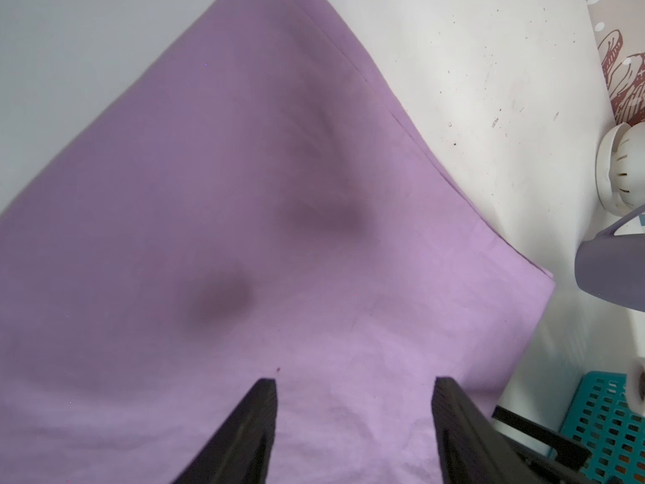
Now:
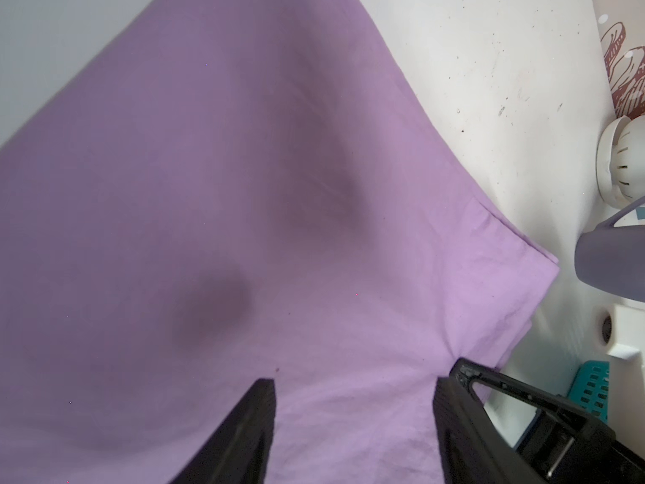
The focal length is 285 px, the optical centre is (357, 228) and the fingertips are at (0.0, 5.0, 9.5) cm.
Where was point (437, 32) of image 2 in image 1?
[427, 48]
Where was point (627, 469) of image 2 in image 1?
out of view
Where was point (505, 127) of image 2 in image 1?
[499, 138]
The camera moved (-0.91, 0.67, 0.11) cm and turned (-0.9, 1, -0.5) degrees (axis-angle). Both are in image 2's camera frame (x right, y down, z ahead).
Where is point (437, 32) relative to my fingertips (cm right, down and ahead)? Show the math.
In image 1: (427, 48)
Lens distortion: small
Without the rotation = (427, 48) rotated by (0.9, -1, 0.5) degrees = (424, 43)
Shift in x = 424 - 437 = -13 px
Pixels from centre = 424 - 357 = 67 px
Depth = (focal length * move right - pixels from centre * move ahead) / shift = (285 * (-0.91) - 67 * 0.11) / (-13) = (-259.35 - 7.37) / (-13) = -266.72 / (-13) = 20.5 cm
Right of the camera: about 5.8 cm
Down from the camera: about -13.2 cm
Offset = (right, down, depth) - fingertips = (5.8, -13.2, 20.5) - (0.0, 5.0, 9.5) = (5.8, -18.2, 11.0) cm
If I closed now, would that point be between the fingertips? no
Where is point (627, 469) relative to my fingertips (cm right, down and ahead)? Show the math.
In image 1: out of view, so can't triangulate
Depth: about 15.3 cm
Right of the camera: about 14.6 cm
Down from the camera: about 12.2 cm
Offset = (right, down, depth) - fingertips = (14.6, 12.2, 15.3) - (0.0, 5.0, 9.5) = (14.6, 7.2, 5.8) cm
If I closed now, would that point be between the fingertips? no
